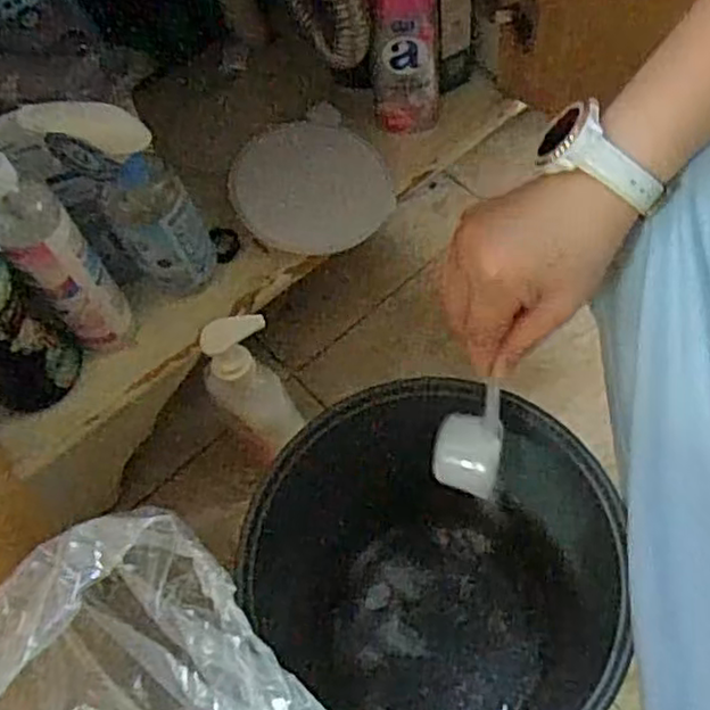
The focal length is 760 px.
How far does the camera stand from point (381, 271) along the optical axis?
824 mm

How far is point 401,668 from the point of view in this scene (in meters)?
0.65

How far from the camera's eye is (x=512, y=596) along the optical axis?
2.175 feet

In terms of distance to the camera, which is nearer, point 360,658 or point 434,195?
point 360,658

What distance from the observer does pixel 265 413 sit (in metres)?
0.63

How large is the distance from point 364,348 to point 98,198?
0.32 metres

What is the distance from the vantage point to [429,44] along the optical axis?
0.65 metres

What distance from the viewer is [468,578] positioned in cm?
67.3

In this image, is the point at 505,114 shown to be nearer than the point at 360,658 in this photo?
No

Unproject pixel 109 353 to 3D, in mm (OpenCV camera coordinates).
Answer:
(-209, -2, 660)

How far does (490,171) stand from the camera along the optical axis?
34.26 inches

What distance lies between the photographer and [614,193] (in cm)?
35.0

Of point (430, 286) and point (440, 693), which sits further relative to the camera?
point (430, 286)

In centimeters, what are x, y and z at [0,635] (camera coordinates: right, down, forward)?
(-8.9, 7.0, 20.1)

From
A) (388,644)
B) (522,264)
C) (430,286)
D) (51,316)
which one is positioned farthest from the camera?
(430,286)

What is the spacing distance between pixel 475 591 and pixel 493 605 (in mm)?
19

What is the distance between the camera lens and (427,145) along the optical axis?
2.415 feet

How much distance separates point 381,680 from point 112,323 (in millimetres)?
365

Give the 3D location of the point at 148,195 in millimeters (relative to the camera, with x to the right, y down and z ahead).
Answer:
(-154, -120, 566)

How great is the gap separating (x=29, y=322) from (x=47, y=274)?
0.160 feet

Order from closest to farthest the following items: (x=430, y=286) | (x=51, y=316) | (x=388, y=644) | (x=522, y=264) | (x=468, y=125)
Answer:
(x=522, y=264), (x=51, y=316), (x=388, y=644), (x=468, y=125), (x=430, y=286)

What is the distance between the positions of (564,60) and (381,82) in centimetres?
16.4

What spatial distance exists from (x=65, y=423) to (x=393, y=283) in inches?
14.01
